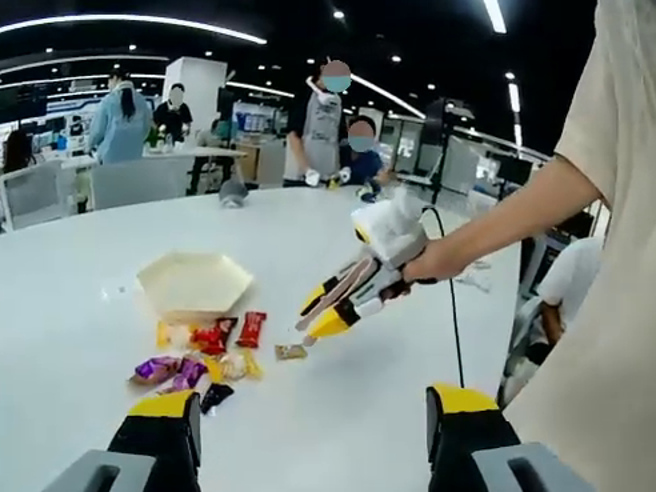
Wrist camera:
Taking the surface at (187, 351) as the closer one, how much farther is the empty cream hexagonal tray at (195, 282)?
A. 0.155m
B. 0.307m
A
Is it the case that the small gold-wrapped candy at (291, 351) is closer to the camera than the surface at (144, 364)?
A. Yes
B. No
B
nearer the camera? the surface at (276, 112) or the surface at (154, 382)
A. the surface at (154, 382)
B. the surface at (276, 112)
A
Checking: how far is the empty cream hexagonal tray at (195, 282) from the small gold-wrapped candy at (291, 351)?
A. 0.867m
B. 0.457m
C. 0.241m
C
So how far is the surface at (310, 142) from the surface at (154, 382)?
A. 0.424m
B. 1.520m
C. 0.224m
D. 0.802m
B
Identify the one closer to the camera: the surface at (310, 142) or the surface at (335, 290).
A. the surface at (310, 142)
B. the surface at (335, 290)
B
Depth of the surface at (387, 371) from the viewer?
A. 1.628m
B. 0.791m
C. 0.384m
C
